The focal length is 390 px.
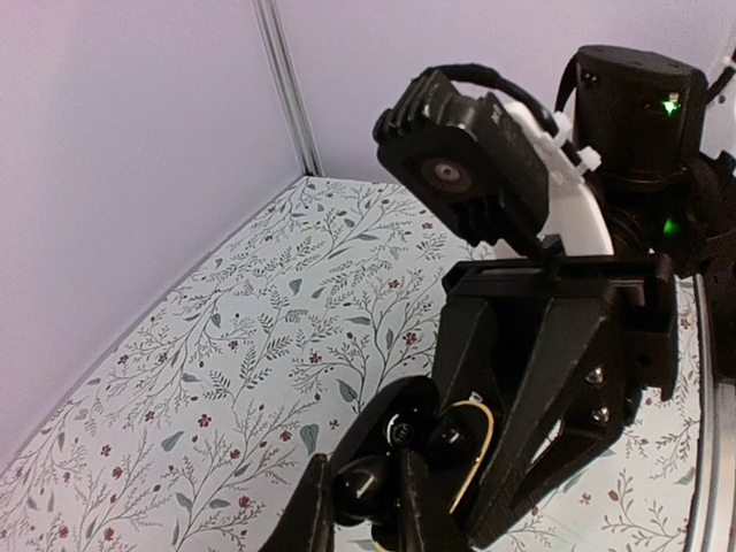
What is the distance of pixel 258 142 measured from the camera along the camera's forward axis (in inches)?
27.66

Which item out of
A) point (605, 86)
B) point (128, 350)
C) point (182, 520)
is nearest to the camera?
point (605, 86)

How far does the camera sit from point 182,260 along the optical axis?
611 mm

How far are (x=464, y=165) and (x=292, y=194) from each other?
0.662 meters

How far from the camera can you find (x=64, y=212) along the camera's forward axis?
0.424 m

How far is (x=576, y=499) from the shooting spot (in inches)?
9.91

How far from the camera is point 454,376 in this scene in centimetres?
12.7

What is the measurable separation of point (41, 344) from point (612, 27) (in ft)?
2.929

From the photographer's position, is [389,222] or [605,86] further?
[389,222]

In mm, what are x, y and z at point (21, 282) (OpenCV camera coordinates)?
(-454, 15, 382)

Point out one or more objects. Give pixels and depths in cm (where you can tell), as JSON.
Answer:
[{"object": "case", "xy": [466, 452], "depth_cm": 10.2}, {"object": "black earbud", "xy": [358, 489]}]

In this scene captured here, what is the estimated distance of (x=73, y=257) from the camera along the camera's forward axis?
0.446 metres

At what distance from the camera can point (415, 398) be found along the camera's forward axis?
0.386ft

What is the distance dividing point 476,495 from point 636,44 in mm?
569

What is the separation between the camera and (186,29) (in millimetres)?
509

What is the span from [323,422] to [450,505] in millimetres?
288

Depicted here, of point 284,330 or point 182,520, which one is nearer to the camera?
point 182,520

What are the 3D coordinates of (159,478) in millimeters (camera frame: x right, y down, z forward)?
(-213, 216, 330)
